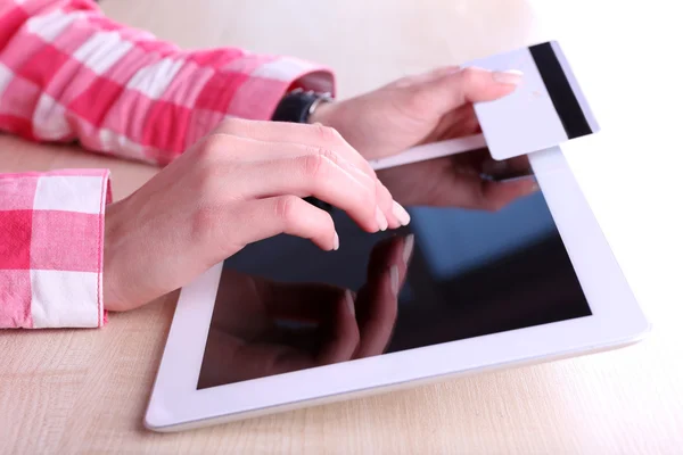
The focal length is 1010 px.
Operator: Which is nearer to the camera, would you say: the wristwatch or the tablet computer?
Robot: The tablet computer.
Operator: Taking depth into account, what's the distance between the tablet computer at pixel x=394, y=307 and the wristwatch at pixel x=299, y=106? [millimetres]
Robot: 193 mm.
